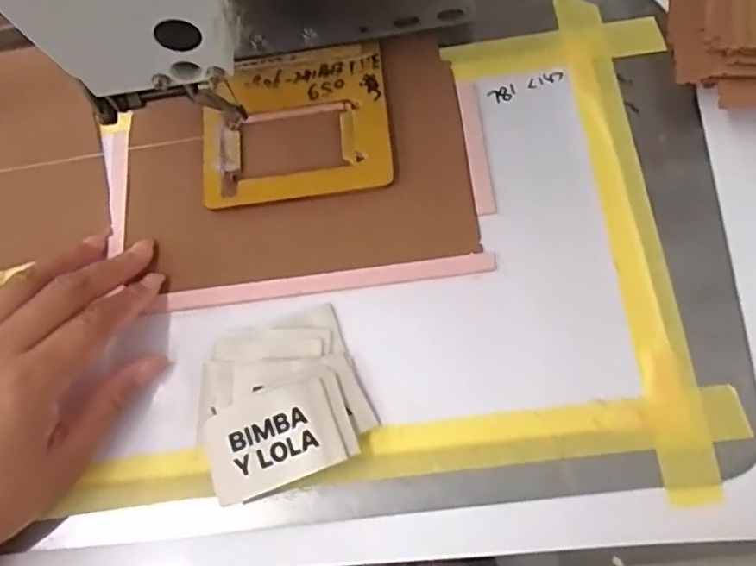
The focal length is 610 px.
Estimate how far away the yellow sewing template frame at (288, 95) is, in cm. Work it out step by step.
Opposite edges: (203, 138), (387, 113)
Real size ≈ 10.6 cm
Size in pixels = sqrt((387 - 203)^2 + (138 - 113)^2) = 186 px
Depth = focal length * real size / size in pixels = 610 * 10.6 / 186 = 34.8 cm
